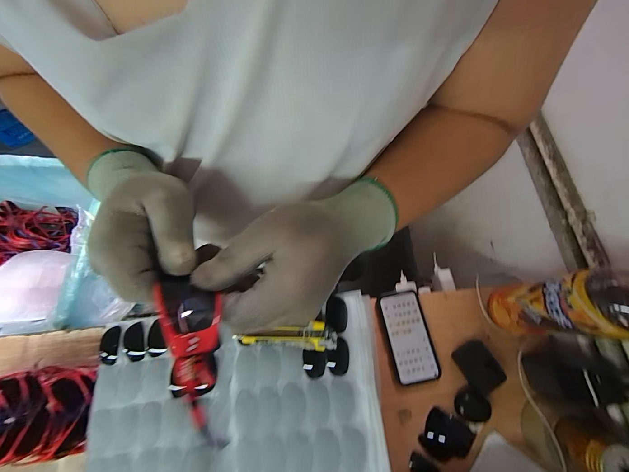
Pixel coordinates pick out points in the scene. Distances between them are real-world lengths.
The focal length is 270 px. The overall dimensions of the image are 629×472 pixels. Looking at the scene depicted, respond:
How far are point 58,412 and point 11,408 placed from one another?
81 mm

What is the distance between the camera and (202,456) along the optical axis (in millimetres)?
371

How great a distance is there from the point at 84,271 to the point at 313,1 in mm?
769

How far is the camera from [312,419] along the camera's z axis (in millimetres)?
385

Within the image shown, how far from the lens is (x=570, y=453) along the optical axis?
0.404m

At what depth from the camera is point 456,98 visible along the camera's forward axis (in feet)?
0.756

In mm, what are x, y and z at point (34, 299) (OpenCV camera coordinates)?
(-837, 190, 820)

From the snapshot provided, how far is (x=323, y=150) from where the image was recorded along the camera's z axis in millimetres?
222

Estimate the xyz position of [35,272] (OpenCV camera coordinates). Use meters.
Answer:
(-0.873, 0.114, 0.860)

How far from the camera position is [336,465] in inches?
14.51

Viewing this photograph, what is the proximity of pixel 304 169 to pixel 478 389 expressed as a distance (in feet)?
1.671

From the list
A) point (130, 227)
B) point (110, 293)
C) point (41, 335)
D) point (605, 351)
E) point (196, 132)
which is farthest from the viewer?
point (110, 293)

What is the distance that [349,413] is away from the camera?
384mm

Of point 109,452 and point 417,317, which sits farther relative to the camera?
point 417,317

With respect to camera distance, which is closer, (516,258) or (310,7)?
(310,7)

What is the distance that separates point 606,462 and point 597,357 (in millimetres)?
136

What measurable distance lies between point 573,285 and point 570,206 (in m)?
0.164

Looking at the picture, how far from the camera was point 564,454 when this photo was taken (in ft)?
1.358

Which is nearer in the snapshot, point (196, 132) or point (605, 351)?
point (196, 132)

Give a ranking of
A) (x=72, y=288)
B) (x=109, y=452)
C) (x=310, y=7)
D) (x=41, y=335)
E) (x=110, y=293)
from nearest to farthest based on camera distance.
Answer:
(x=310, y=7), (x=109, y=452), (x=41, y=335), (x=72, y=288), (x=110, y=293)

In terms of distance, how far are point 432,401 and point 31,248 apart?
1277 mm

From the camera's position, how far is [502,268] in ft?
2.198

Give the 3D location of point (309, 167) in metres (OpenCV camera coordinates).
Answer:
(-0.004, -0.058, 0.234)
